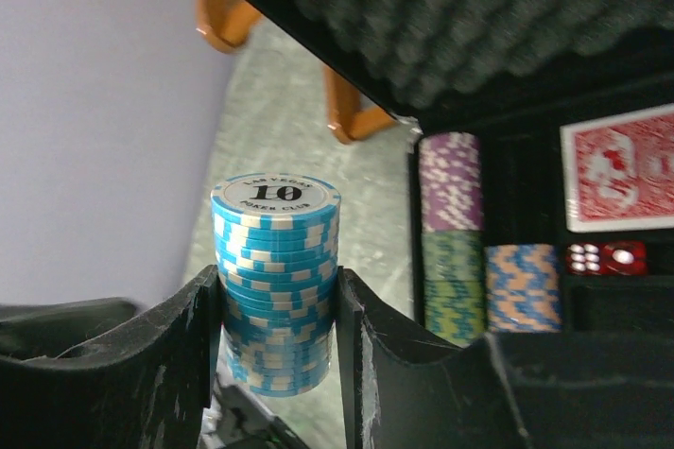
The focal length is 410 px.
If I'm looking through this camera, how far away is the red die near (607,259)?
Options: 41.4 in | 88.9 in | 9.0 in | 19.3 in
9.0 in
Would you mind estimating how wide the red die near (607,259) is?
0.7 in
